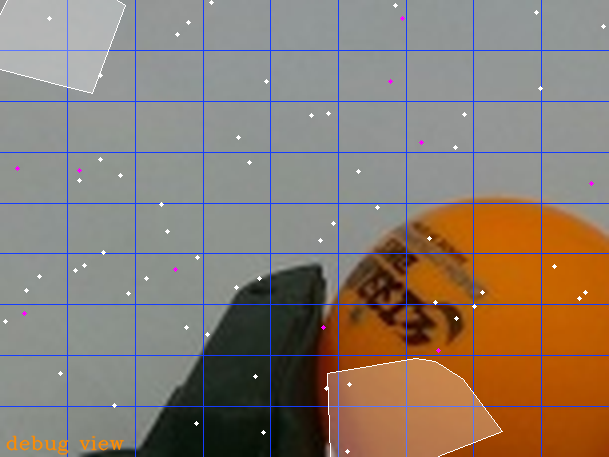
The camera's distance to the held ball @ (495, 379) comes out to 0.065 meters.
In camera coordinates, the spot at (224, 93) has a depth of 0.188 meters.
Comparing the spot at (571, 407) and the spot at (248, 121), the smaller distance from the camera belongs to the spot at (571, 407).
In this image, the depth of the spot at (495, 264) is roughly 0.069 meters.
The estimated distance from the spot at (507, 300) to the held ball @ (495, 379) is 0.006 meters.
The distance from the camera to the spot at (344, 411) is 0.073 meters.
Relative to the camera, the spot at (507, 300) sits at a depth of 0.066 meters.
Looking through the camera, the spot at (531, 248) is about 0.070 meters away.
